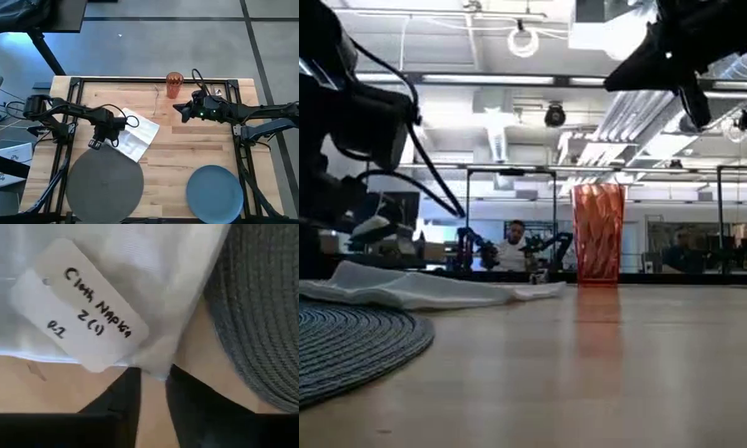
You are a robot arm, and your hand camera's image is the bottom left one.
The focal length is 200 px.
Determine the lateral and vertical displacement of the end effector required to align it with the paper tag seen at (x=80, y=308) in the gripper's frame. Reply in plain English.
The sideways and vertical offset from the gripper's axis to the paper tag seen at (x=80, y=308) is 35 millimeters left and 37 millimeters up.
